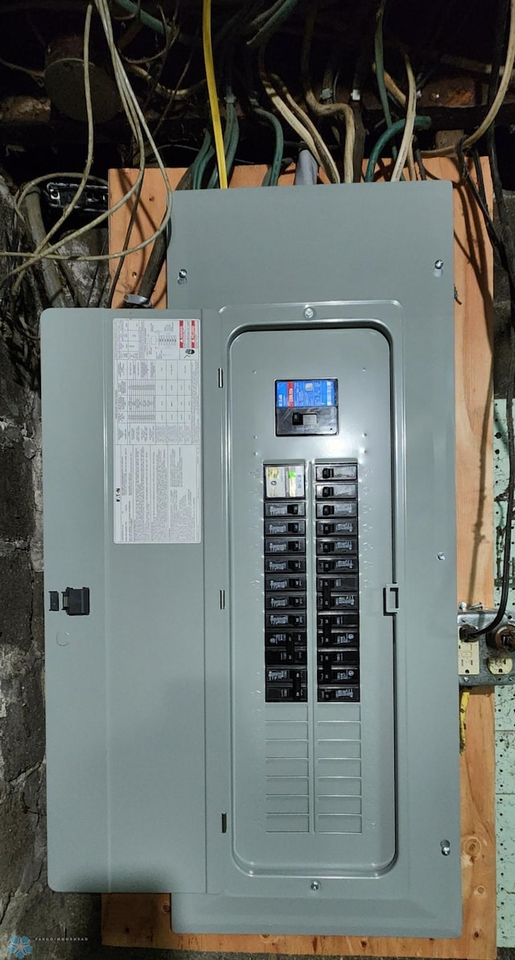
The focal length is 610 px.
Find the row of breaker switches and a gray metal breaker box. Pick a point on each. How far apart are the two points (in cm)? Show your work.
Row of breaker switches: pixel (336, 582), depth ≈ 84.4 cm
Gray metal breaker box: pixel (261, 570), depth ≈ 85.0 cm
Gap in the image plane ≈ 10.5 cm
Depth gap = 85.0 - 84.4 = 0.6 cm
Total distance = √(gap in the image plane² + depth gap²) = √(10.5² + 0.6²) = 10.5 cm
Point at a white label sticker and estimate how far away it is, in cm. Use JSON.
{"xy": [157, 430], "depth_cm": 85.0}
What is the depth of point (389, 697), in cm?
84.4
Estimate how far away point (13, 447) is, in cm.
105.0
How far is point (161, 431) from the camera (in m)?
0.851
